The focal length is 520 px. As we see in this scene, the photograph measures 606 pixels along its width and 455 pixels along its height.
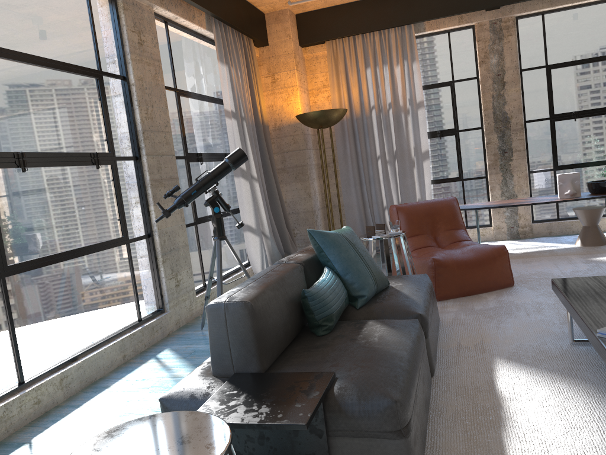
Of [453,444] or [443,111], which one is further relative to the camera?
[443,111]

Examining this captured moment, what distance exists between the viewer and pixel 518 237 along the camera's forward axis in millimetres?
6607

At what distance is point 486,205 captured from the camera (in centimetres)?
593

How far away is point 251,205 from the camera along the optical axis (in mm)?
5691

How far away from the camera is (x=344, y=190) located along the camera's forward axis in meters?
6.98

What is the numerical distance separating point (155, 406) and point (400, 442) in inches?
62.5

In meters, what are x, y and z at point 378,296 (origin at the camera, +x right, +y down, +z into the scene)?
(0.44, 0.40, 3.04)

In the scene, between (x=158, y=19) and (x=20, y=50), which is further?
(x=158, y=19)

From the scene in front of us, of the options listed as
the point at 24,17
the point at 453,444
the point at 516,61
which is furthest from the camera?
the point at 516,61

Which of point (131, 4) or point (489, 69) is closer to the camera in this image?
point (131, 4)

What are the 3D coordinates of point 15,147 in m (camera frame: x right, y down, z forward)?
(-1.66, -0.46, 3.02)

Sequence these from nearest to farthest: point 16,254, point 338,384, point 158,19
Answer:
point 338,384 → point 16,254 → point 158,19

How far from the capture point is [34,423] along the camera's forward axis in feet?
9.33

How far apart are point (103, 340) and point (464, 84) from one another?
207 inches

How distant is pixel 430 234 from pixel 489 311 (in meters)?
1.16

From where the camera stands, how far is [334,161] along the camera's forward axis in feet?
20.5

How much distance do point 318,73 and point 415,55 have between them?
4.30 ft

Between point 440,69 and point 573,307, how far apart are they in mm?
4732

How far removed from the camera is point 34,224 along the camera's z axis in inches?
122

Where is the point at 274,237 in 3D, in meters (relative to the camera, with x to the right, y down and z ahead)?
(-0.33, 0.12, 6.08)

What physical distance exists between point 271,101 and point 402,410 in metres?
5.49

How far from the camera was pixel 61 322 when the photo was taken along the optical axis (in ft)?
10.6

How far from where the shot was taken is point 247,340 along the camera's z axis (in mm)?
2100
